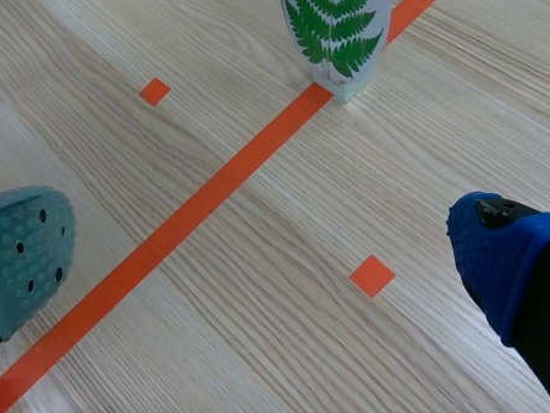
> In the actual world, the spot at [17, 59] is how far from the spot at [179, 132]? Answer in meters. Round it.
Just about 0.18 meters.
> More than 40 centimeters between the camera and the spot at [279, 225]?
no
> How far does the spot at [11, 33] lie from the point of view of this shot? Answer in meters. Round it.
That's 0.43 meters.
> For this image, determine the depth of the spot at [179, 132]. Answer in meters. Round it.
Its depth is about 0.36 meters.
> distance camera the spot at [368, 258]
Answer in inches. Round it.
It's about 12 inches away.
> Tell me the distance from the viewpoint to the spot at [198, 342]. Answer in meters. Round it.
It's about 0.29 meters away.
